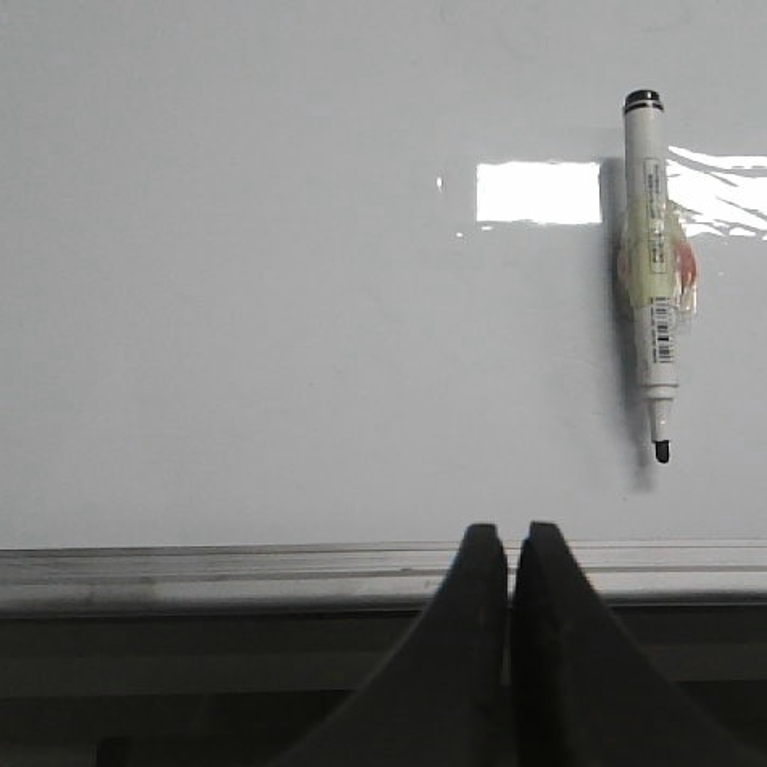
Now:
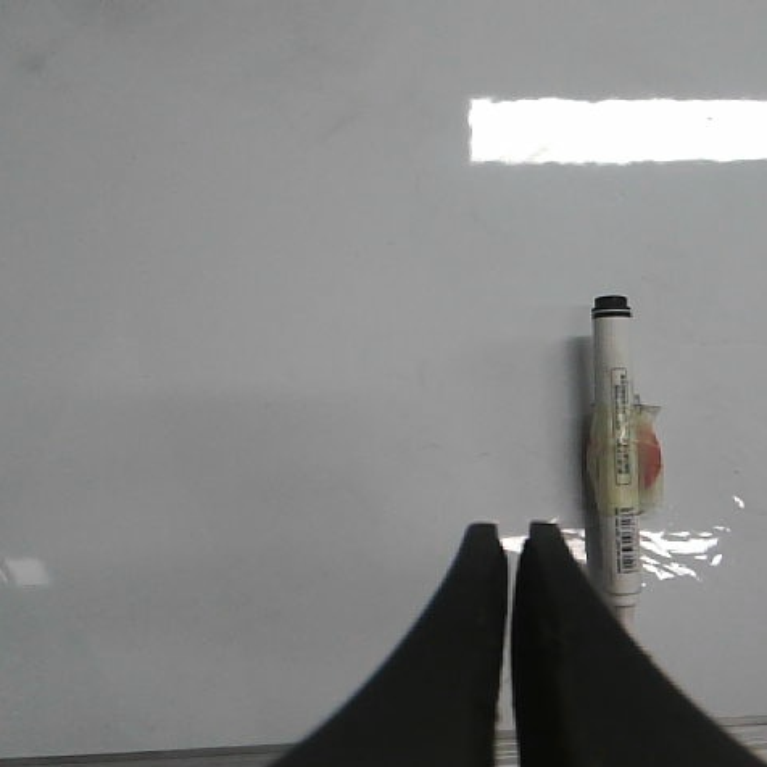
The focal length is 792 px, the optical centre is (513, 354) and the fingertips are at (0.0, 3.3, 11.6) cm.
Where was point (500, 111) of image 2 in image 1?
out of view
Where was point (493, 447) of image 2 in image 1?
[519, 256]
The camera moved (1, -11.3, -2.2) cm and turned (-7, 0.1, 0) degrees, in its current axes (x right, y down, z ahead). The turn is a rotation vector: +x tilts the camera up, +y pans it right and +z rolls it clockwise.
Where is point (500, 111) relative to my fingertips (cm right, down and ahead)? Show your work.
Match in image 1: out of view, so can't triangulate
Depth ≈ 34.1 cm
Right of the camera = (x - centre x) * depth / focal length = (500 - 513) * 34.1 / 792 = -0.6 cm
Down from the camera = (y - centre y) * depth / focal length = (111 - 354) * 34.1 / 792 = -10.5 cm
From the fingertips = (right, down, depth) - fingertips = (-0.6, -10.5, 34.1) - (0.0, 3.3, 11.6) = (-0.6, -13.8, 22.5) cm
Between the fingers? no
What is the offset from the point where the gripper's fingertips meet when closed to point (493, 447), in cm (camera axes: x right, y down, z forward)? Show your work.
Match in image 1: (519, 256)
Lens distortion: small
With the camera's turn undone = (519, 256) rotated by (7, -0.1, 0) degrees = (518, 156)
Disparity in y = 156 - 447 = -291 px
Pixels from centre = 156 - 354 = -198 px
Depth = (focal length * move down - pixels from centre * move ahead) / disparity = (792 * (-11.3) - (-198) * (-2.2)) / (-291) = (-8949.6 - 435.6) / (-291) = -9385.2 / (-291) = 32.3 cm
Right of the camera = (x - centre x) * depth / focal length = (493 - 513) * 32.3 / 792 = -0.8 cm
Down from the camera = (y - centre y) * depth / focal length = (447 - 354) * 32.3 / 792 = 3.8 cm
From the fingertips = (right, down, depth) - fingertips = (-0.8, 3.8, 32.3) - (0.0, 3.3, 11.6) = (-0.8, 0.5, 20.7) cm
Between the fingers? no
